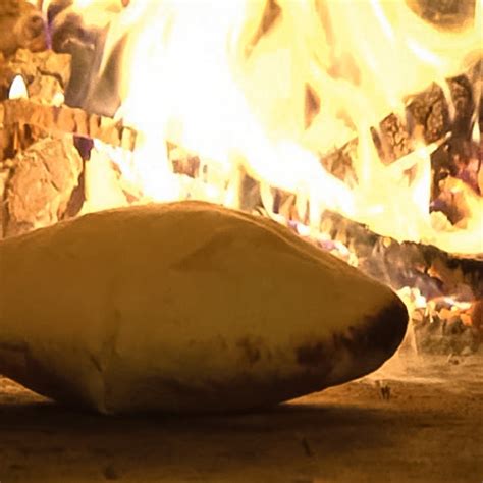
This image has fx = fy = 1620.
**What's the range from the camera to the spot at pixel x=11, y=194? Round it.**
About 1.6 meters.

**Which object lies further away from the lens, the spot at pixel x=364, y=122 or the spot at pixel x=190, y=404?**
The spot at pixel x=364, y=122.

**Am I right that the wood log seen at x=417, y=129 is closer to the camera than the spot at pixel x=30, y=344, or not? Return a boolean.**
False

**I'm wondering how far the wood log seen at x=417, y=129 is from the spot at pixel x=11, y=194. Round it.**
About 0.4 meters.

